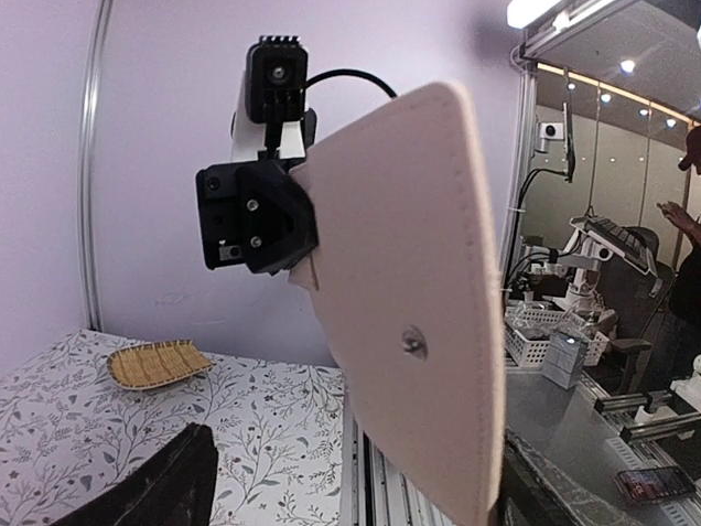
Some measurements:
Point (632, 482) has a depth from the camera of 41.8 cm.
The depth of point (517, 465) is 7.2 cm.
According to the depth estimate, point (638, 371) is 129.9 cm from the camera.
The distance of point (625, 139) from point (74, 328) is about 436.0 cm.
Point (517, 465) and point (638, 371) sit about 181.2 cm from each other.
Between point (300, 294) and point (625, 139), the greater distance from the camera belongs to point (625, 139).
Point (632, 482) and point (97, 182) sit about 128.1 cm from each other.
